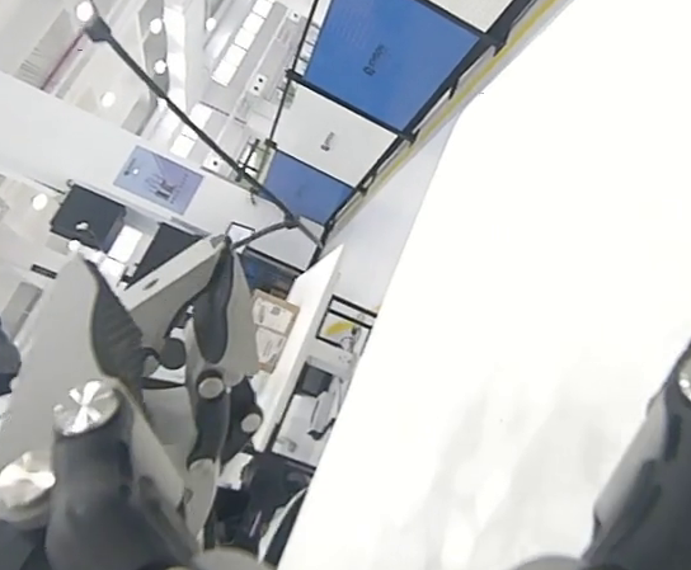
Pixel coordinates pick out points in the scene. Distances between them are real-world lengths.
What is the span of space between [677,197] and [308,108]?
167.72 inches

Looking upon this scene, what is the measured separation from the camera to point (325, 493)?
564 mm

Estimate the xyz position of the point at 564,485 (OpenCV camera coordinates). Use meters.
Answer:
(0.097, 0.085, 0.247)

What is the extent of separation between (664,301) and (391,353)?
1.093ft

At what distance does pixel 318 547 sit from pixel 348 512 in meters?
0.059

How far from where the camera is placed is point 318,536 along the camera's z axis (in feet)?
1.753

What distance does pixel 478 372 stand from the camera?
1.206ft

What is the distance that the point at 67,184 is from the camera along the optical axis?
5.233 meters

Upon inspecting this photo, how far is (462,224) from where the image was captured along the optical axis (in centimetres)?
51.3

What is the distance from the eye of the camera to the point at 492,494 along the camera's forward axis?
0.299 m

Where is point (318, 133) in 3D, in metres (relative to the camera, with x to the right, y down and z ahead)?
(-0.156, -1.239, 4.565)

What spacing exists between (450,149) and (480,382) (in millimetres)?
390

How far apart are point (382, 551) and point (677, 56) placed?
0.355 meters

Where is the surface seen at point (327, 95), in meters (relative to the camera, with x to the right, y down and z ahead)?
(-0.080, -1.392, 4.085)

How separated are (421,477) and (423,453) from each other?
0.055ft

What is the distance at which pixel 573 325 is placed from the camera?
0.287m

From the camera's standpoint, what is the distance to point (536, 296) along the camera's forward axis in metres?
0.334

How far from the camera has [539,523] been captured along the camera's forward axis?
0.255 m
